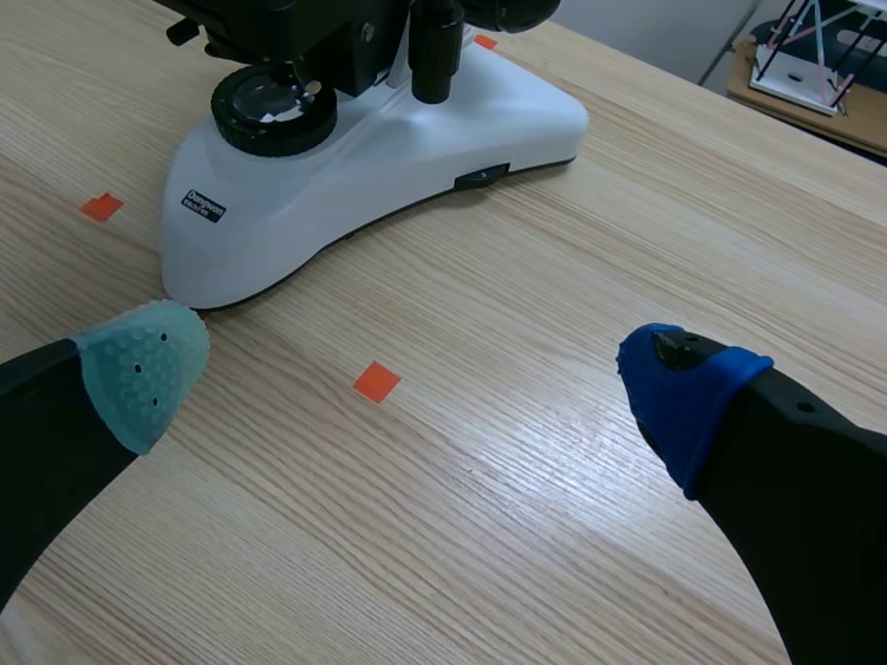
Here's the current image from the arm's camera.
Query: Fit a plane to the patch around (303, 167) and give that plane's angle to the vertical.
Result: 53°
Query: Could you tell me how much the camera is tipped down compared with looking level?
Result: 60°
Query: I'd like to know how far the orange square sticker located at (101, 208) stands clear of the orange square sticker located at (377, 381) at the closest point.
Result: 19.5 centimetres
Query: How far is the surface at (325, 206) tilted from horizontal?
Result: 85°
